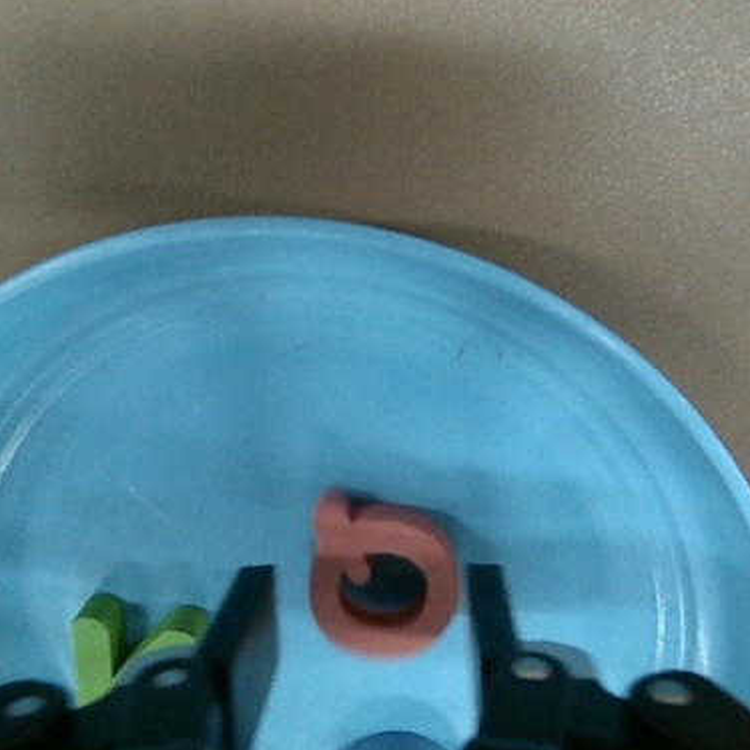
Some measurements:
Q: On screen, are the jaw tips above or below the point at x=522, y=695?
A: In the photo, the jaw tips are above the point at x=522, y=695.
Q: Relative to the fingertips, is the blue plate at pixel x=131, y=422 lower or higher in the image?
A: In the image, the blue plate at pixel x=131, y=422 appears higher than the fingertips.
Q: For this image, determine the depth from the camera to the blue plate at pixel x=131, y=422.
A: In this image, the depth of the blue plate at pixel x=131, y=422 is roughly 6.5 in.
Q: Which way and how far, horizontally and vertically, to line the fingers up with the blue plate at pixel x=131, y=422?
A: The sideways and vertical offset from the gripper's axis to the blue plate at pixel x=131, y=422 is 2.0 in left and 1.5 in up.
